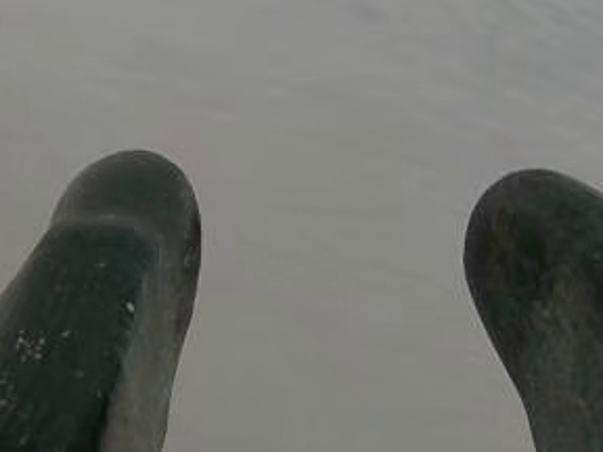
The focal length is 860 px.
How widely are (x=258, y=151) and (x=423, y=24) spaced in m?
0.068

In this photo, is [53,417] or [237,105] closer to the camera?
[53,417]

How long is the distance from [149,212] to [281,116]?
0.628 ft

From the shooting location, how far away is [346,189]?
10.84 inches

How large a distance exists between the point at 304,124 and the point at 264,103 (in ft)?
0.047

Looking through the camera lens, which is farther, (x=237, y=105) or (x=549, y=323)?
(x=237, y=105)

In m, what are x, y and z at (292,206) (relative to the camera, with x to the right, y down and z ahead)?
(-0.003, -0.007, 0.283)

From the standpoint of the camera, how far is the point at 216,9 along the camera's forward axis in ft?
0.853

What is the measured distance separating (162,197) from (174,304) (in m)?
0.012

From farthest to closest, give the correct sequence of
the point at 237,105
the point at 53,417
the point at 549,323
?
the point at 237,105 > the point at 549,323 > the point at 53,417

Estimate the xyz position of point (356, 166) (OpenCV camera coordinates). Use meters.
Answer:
(0.017, -0.019, 0.271)

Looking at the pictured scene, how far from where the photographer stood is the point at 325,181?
27.6 cm

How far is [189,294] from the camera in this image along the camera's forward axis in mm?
95

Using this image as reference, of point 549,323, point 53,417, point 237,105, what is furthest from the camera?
point 237,105

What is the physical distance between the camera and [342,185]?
0.275m

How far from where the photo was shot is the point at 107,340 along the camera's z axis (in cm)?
6.5

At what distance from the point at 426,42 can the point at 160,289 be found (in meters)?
0.190

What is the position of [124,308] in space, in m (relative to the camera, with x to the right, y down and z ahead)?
(-0.014, 0.006, 0.067)

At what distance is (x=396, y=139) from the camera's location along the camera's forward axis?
0.264 metres

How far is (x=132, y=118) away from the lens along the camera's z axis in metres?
0.284

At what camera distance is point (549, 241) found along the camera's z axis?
0.088 meters

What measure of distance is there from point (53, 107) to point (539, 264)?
0.233m
